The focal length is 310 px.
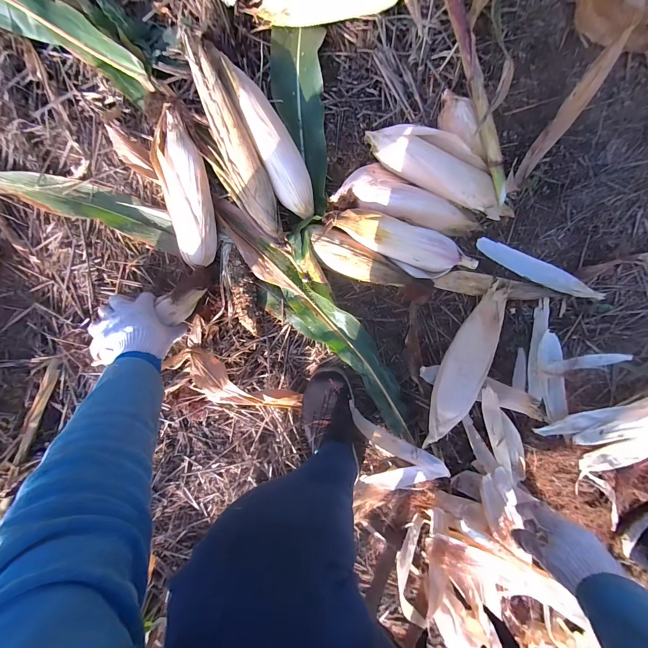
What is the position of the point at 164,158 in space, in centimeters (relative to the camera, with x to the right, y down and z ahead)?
(-24.0, -25.0, 46.0)

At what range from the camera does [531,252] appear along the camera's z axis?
533 mm

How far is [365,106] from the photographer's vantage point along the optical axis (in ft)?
1.638

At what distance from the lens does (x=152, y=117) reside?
1.469 ft

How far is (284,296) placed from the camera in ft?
1.858

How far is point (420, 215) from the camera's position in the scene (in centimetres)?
48.5

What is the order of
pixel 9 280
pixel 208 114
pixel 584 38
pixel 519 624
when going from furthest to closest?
1. pixel 519 624
2. pixel 9 280
3. pixel 584 38
4. pixel 208 114

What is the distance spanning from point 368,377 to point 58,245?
2.019 ft

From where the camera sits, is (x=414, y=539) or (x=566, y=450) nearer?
(x=566, y=450)

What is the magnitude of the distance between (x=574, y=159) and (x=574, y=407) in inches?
17.00

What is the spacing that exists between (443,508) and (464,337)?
33.6cm

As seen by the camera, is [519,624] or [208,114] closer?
[208,114]

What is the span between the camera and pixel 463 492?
61.7cm

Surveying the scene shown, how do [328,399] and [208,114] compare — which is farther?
[328,399]

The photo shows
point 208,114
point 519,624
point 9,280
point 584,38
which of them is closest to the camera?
point 208,114

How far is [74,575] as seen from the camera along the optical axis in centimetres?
21.1

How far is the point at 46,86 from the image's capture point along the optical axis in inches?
19.47

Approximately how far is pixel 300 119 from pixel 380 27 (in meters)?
0.201

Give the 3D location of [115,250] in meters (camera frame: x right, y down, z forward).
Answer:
(-0.378, -0.133, 0.553)

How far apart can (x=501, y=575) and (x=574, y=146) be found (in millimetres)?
811

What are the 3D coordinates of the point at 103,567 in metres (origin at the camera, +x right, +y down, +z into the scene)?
(-0.165, 0.182, 0.229)

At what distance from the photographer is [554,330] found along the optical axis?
55.7cm

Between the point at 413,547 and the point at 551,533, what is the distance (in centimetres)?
29.0
